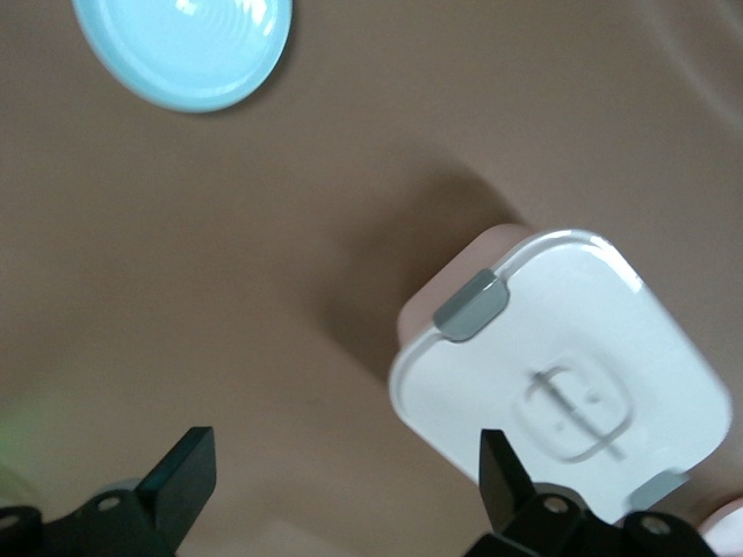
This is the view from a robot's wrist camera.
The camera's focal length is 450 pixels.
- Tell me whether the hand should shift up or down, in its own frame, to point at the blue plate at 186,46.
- It's up in the gripper's frame.
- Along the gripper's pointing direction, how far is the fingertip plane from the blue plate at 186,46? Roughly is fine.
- It's 11 in.
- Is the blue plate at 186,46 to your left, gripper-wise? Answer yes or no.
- yes
